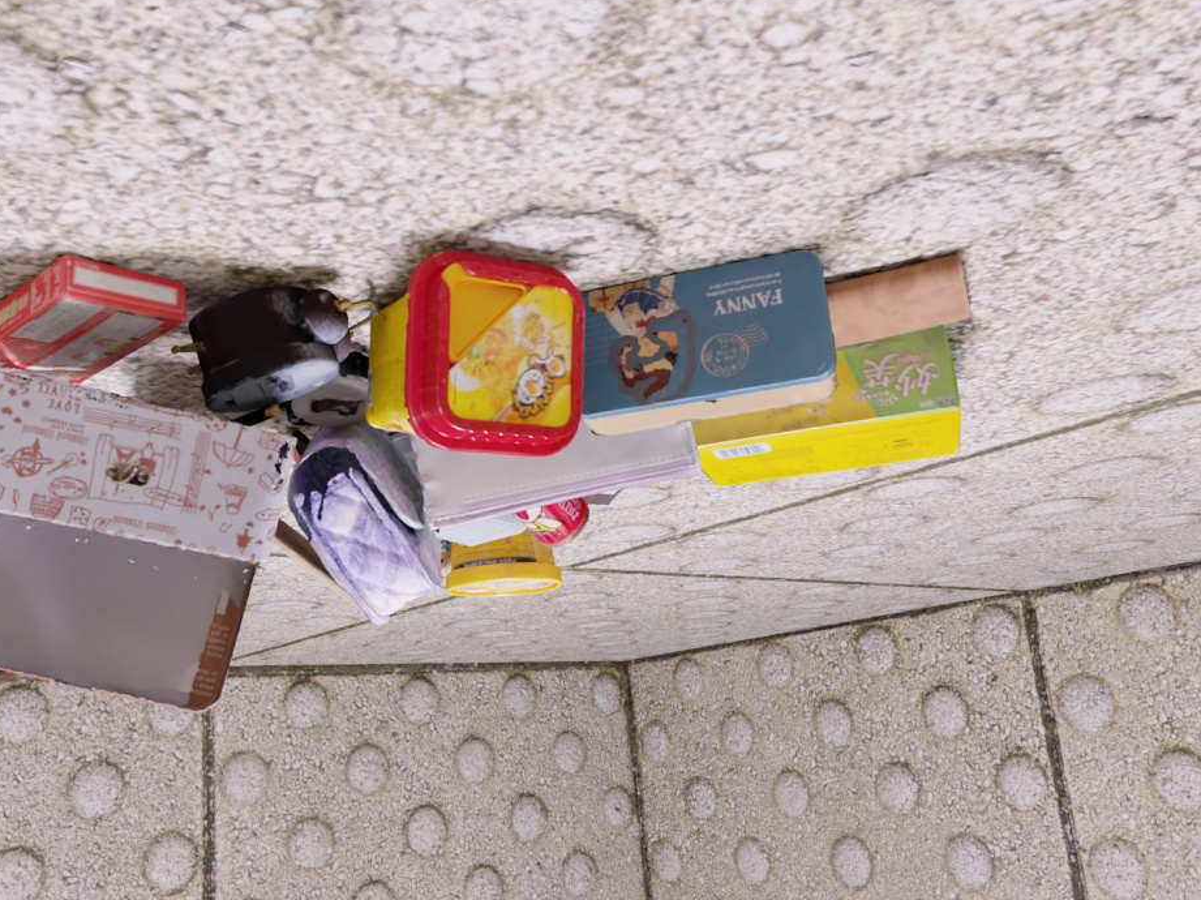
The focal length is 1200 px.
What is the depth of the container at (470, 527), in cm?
105.7
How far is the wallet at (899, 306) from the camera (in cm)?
81.5
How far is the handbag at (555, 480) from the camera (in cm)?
88.7
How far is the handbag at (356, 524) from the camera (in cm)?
89.4
